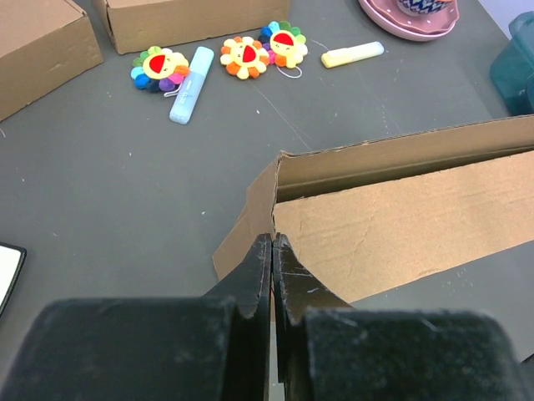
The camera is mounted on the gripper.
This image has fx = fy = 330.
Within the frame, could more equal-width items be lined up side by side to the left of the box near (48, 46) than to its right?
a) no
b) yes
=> a) no
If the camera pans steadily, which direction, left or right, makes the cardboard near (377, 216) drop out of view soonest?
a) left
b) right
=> a) left
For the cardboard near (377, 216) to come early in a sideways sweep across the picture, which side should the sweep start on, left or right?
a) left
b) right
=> b) right
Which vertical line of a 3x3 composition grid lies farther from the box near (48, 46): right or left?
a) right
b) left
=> a) right
